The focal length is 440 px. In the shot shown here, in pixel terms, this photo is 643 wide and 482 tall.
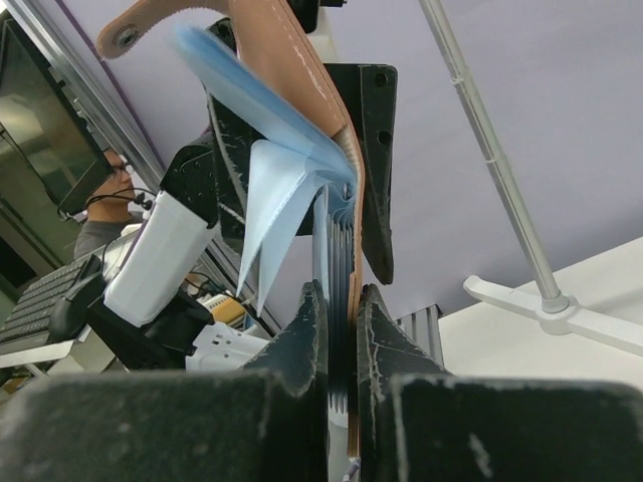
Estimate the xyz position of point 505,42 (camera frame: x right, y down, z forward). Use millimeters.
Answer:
(253, -272, 577)

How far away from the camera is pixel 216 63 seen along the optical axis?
124 millimetres

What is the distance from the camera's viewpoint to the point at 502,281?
738 millimetres

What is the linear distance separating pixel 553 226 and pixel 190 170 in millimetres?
580

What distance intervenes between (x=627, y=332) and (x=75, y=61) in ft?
2.776

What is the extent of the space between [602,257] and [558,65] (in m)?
0.293

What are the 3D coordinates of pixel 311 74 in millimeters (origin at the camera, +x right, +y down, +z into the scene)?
(-3, -49, 128)

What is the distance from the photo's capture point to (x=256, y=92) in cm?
12.6

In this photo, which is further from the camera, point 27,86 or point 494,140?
point 27,86

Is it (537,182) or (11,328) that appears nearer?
(537,182)

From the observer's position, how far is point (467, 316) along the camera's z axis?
27.62 inches

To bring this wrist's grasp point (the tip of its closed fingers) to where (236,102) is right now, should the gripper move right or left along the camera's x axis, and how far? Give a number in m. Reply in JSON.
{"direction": "left", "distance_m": 0.034}

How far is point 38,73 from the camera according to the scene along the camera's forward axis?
0.570 metres

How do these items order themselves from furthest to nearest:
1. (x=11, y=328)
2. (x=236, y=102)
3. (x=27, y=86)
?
(x=11, y=328)
(x=27, y=86)
(x=236, y=102)

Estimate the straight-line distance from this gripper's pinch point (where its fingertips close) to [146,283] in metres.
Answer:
0.346

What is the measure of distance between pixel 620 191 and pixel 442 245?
283mm

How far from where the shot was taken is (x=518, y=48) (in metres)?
0.577

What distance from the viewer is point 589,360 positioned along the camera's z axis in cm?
50.3

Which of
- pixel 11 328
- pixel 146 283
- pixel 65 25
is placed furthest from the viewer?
pixel 11 328

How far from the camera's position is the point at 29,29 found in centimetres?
66.5

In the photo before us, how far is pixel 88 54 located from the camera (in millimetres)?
687

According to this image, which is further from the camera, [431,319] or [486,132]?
[431,319]

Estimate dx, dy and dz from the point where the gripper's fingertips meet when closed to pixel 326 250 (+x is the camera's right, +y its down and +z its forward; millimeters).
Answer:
(-7, -15, -23)

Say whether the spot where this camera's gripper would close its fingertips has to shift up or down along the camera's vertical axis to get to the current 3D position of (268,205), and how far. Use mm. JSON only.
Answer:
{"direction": "up", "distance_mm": 28}

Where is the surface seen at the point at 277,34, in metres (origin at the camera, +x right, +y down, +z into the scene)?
(-0.013, -0.061, 0.129)

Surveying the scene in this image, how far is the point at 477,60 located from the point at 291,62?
0.555 m

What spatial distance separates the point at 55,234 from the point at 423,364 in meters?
5.180
